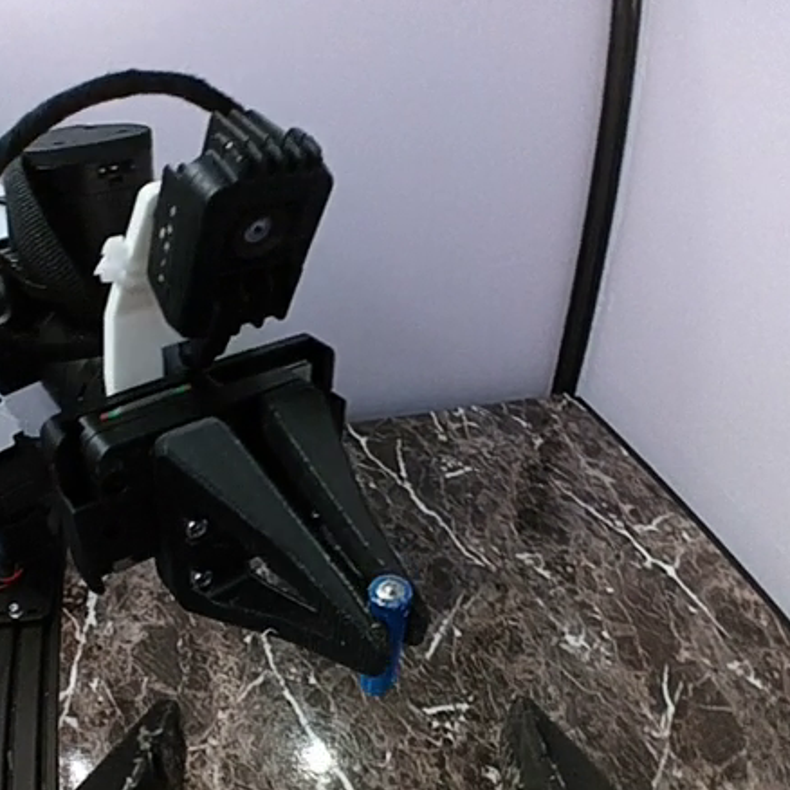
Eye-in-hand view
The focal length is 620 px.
**Question:** Tell me whether the jaws would still fall short of the small blue cylindrical battery at (390, 594) once pushed 8.3 centimeters along their axis. Return JSON.
**Answer:** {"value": false}

**Question:** How far must I translate sideways so my jaws align with the small blue cylindrical battery at (390, 594)? In centimetres, please. A rough figure will do. Return JSON. Use signs: + is right.
**Answer:** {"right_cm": 1}

